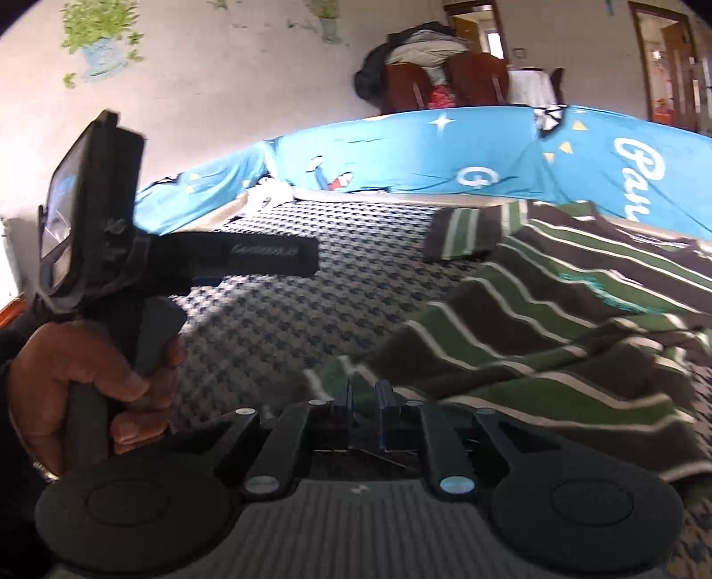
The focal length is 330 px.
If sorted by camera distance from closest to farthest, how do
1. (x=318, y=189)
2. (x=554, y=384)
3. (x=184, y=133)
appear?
(x=554, y=384) → (x=318, y=189) → (x=184, y=133)

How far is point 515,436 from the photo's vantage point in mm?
75

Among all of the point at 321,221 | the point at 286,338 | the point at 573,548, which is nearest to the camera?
the point at 573,548

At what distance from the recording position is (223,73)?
1037mm

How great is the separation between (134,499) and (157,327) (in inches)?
5.65

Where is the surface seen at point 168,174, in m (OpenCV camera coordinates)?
(-0.701, -0.497, 1.004)

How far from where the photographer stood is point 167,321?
17.2 cm

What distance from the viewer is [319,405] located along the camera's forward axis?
0.321 feet

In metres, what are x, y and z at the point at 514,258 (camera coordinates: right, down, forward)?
(0.168, -0.054, 0.327)

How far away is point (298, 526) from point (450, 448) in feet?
0.13

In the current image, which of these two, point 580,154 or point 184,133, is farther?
point 184,133

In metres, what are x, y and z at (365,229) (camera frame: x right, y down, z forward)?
(0.011, -0.133, 0.539)

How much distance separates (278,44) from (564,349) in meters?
1.71

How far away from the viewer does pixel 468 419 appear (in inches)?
3.37

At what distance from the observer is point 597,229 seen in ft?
1.17

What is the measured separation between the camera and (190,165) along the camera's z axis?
1062 millimetres

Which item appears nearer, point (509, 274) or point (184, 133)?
point (509, 274)

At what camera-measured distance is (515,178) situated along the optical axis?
1.589ft

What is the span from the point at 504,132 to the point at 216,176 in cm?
66.2

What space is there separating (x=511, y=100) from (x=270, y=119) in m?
1.35

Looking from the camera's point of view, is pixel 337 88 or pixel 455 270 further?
pixel 337 88

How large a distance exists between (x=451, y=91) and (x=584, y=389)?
184.6cm

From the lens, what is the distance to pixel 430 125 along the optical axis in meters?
0.56
